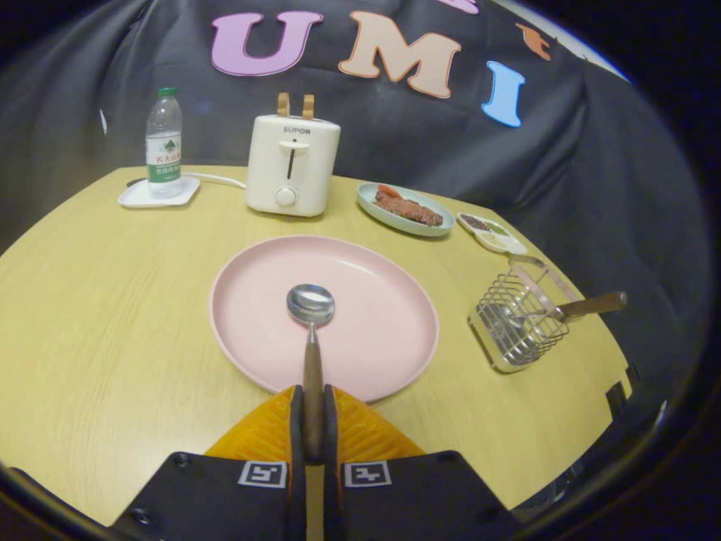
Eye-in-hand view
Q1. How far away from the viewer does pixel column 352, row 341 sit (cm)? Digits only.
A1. 24

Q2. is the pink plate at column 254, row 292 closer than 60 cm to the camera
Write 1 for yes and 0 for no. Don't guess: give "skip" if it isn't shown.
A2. 1

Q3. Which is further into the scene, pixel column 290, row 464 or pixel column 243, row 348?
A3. pixel column 243, row 348

